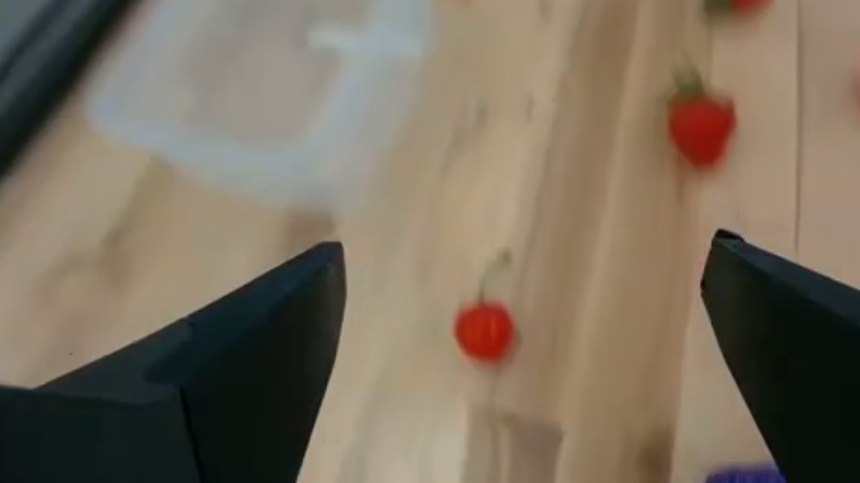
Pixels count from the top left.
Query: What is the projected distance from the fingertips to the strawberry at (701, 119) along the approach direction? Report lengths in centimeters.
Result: The strawberry at (701, 119) is 17.9 centimeters ahead.
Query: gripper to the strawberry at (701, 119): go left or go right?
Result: The answer is right.
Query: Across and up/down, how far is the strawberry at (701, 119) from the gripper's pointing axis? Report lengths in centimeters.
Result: Go 10.2 centimeters to the right and 2.4 centimeters down.
